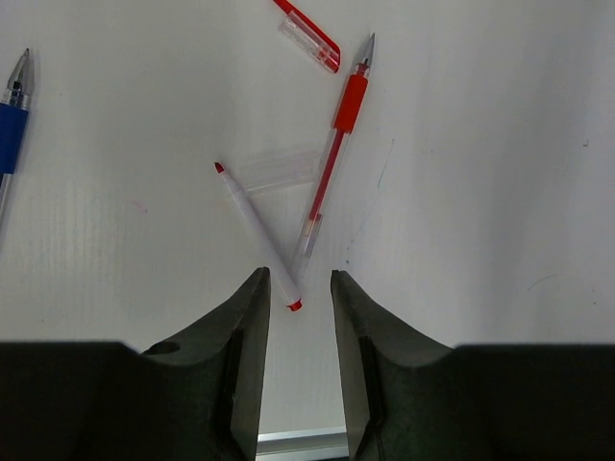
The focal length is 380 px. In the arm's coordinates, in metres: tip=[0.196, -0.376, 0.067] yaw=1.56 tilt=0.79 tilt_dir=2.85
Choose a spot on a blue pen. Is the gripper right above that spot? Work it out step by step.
Blue pen: at (15, 98)
Where the gripper would land: (277, 257)
Gap right in the image ~ -0.117 m
Gap up in the image ~ 0.076 m
Image right, in the arm's axes = (cos(yaw), sin(yaw)) = (cos(1.56), sin(1.56)) = (0.011, 1.000)
Image up, in the arm's axes = (-sin(yaw), cos(yaw)) = (-1.000, 0.011)
Move = gap right * image right + gap up * image up = -0.117 * (0.011, 1.000) + 0.076 * (-1.000, 0.011) = (-0.077, -0.116) m
Goal = tip + move = (0.196, -0.376) + (-0.077, -0.116) = (0.119, -0.492) m
Length of the move = sqrt((-0.077)**2 + (-0.116)**2) = 0.139 m
Lined up (within 0.02 m)? 0.139 >= 0.02, so no
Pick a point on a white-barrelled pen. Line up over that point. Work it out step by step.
White-barrelled pen: at (282, 279)
Where the gripper would land: (277, 257)
Gap right in the image ~ 0.003 m
Gap up in the image ~ -0.012 m
Image right, in the arm's axes = (cos(yaw), sin(yaw)) = (cos(1.56), sin(1.56)) = (0.011, 1.000)
Image up, in the arm's axes = (-sin(yaw), cos(yaw)) = (-1.000, 0.011)
Move = gap right * image right + gap up * image up = 0.003 * (0.011, 1.000) + (-0.012) * (-1.000, 0.011) = (0.012, 0.003) m
Goal = tip + move = (0.196, -0.376) + (0.012, 0.003) = (0.208, -0.373) m
Length of the move = sqrt(0.012**2 + 0.003**2) = 0.012 m
Already lined up (within 0.02 m)? 0.012 < 0.02, so yes
